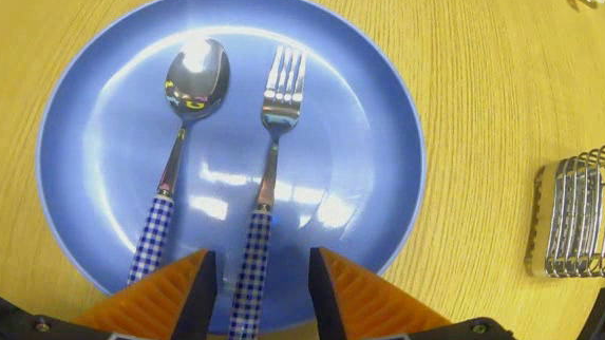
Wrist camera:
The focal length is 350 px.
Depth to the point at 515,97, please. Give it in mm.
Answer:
Around 233 mm.
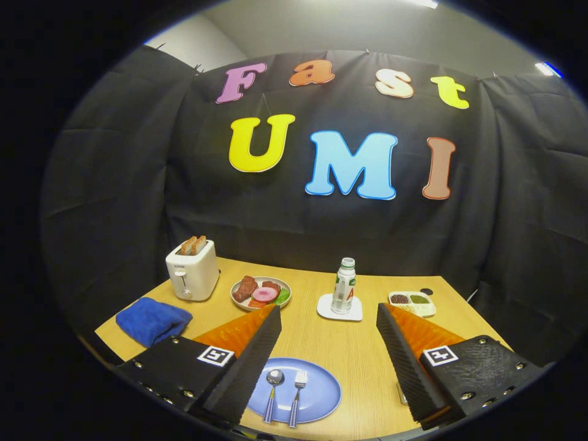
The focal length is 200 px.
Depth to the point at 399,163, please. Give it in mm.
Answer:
Around 555 mm.
